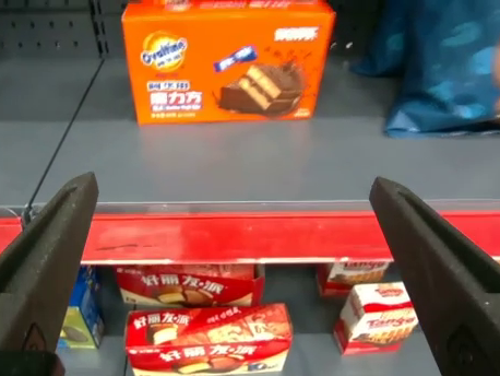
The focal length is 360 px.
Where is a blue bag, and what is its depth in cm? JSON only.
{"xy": [483, 74], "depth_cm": 30.0}
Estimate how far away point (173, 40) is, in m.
0.304
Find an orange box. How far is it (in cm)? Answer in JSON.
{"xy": [226, 56], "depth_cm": 31.7}
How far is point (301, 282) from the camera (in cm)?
66.4
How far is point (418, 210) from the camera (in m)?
0.105
